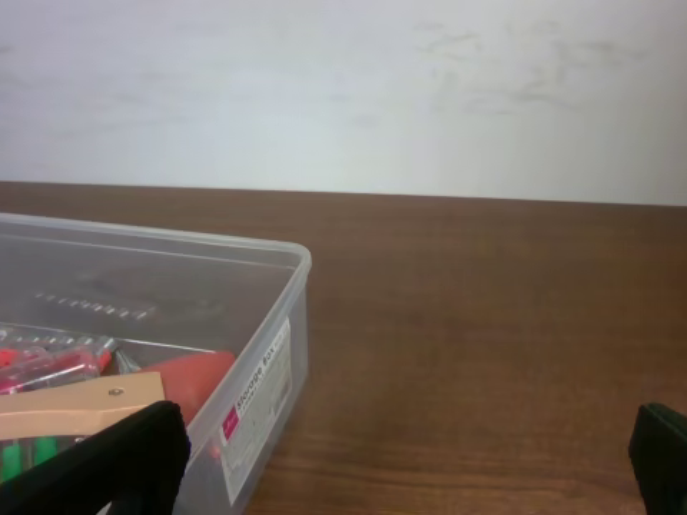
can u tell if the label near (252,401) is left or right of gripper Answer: left
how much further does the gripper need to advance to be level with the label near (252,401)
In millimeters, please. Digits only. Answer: 103
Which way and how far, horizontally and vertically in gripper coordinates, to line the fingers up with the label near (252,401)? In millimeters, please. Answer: 76 left; 86 down
